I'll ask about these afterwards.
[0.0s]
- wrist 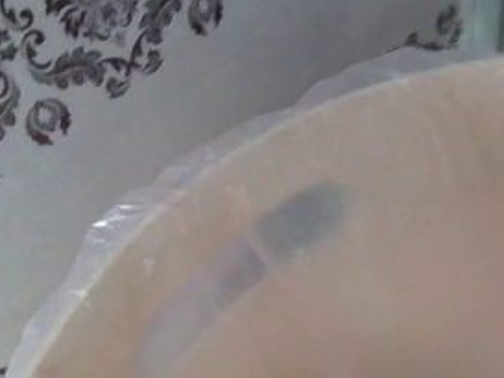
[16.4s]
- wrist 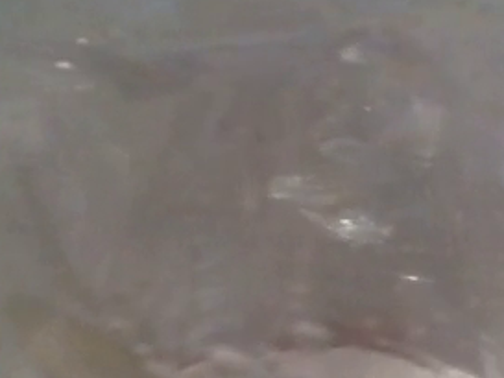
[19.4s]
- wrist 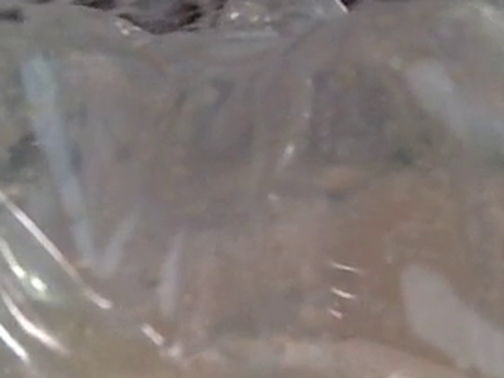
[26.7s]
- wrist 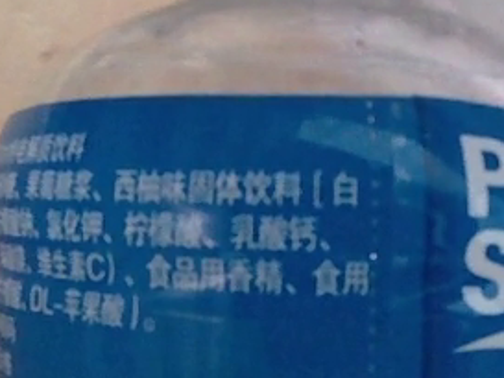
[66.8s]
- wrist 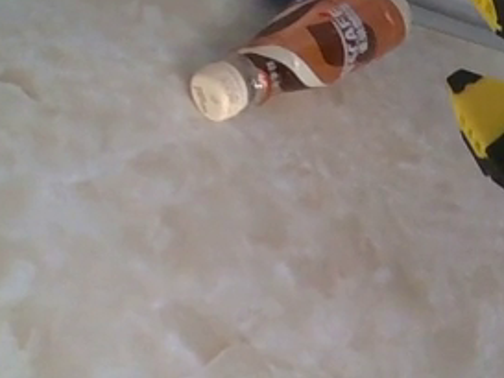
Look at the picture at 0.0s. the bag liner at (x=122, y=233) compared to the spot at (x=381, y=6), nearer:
The bag liner at (x=122, y=233)
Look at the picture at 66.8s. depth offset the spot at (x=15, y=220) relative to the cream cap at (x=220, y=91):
-2.5 inches
